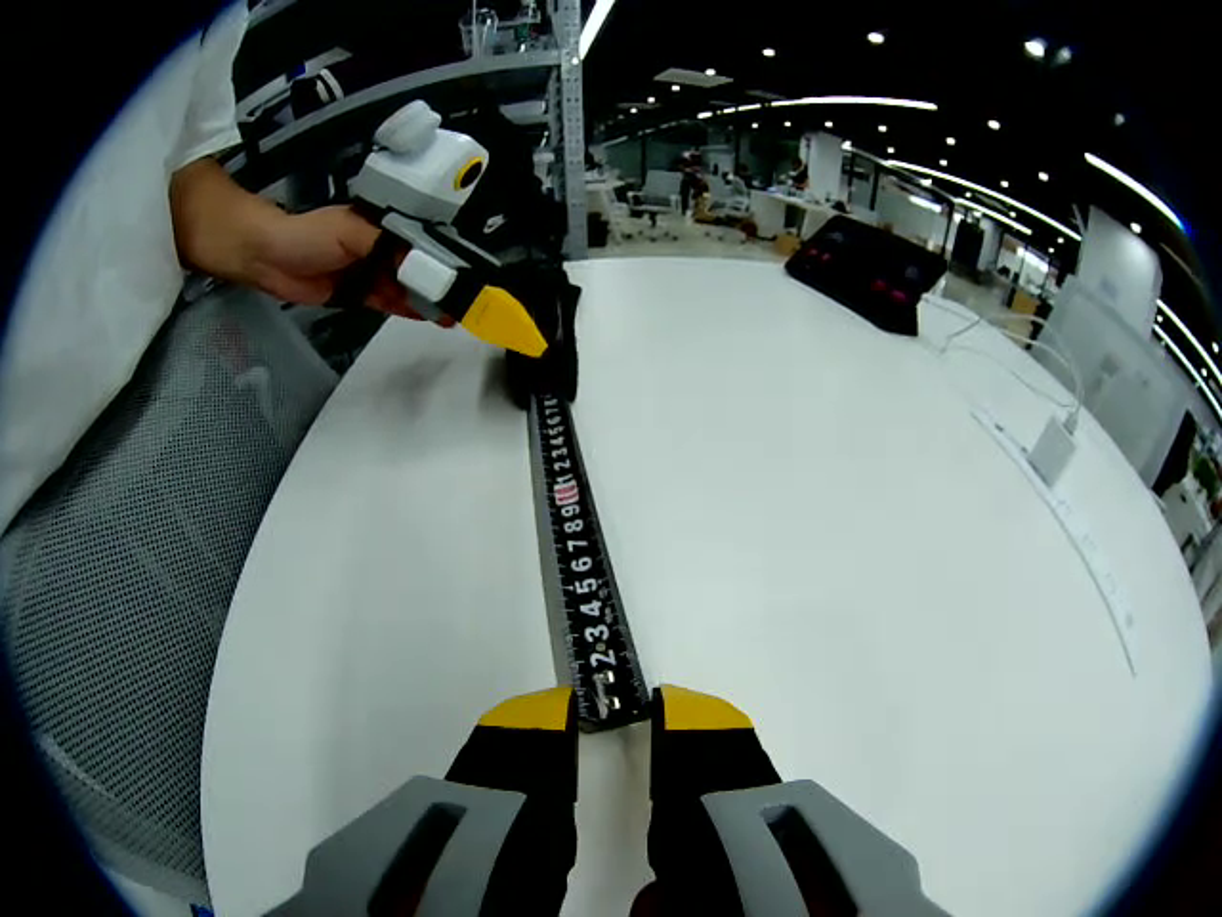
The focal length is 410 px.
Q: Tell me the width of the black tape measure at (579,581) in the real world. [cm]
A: 2.9
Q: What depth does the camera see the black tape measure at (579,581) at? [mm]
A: 157
